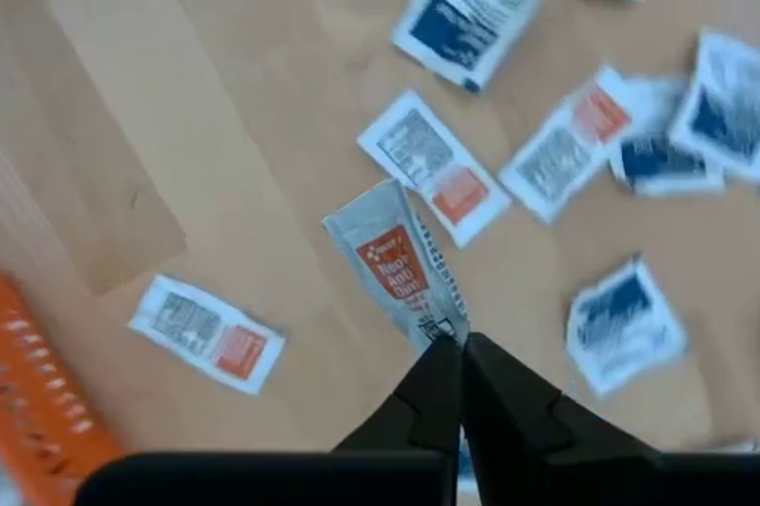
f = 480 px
| max dimension of the white packet at (410,141) | 0.06 m |
| width of the white packet at (410,141) in scene | 0.03 m |
